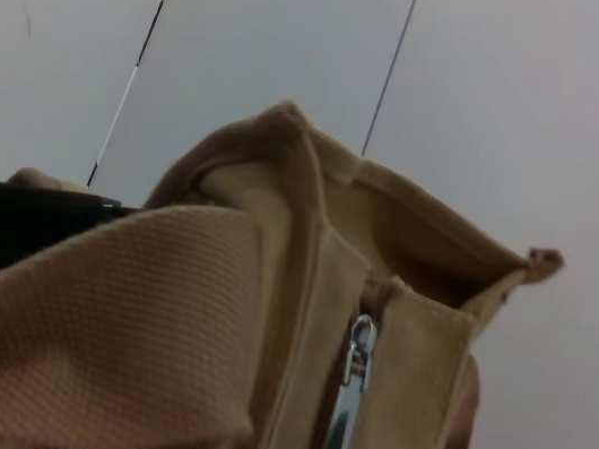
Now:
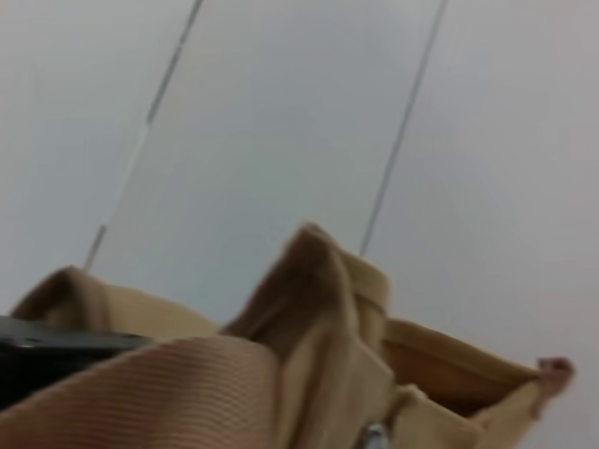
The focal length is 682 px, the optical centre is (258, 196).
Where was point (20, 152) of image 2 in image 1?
[6, 88]
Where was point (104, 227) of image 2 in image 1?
[96, 164]
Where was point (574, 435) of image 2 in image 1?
[557, 362]
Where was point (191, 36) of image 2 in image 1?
out of view
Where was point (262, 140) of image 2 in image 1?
[252, 76]
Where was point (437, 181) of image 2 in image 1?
[428, 114]
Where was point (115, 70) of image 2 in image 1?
[101, 4]
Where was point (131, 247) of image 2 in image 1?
[121, 185]
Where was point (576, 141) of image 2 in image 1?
[569, 71]
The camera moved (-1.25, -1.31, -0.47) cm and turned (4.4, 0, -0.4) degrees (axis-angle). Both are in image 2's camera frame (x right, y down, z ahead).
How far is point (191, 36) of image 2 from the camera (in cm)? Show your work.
Match in image 1: out of view, so can't triangulate
Depth ~ 98.0 cm
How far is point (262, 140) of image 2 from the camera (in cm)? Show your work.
Match in image 1: (252, 76)
Lens distortion: small
Corrected for the turn = (252, 76) rotated by (-4.4, 0, 0.4) degrees = (253, 129)
Parallax in y = 129 - 140 = -11 px
Pixels from centre = 129 - 196 = -67 px
Depth = (focal length * move down - pixels from centre * move ahead) / parallax = (682 * (-1.31) - (-67) * (-0.47)) / (-11) = (-893.42 - 31.49) / (-11) = -924.91 / (-11) = 84.1 cm
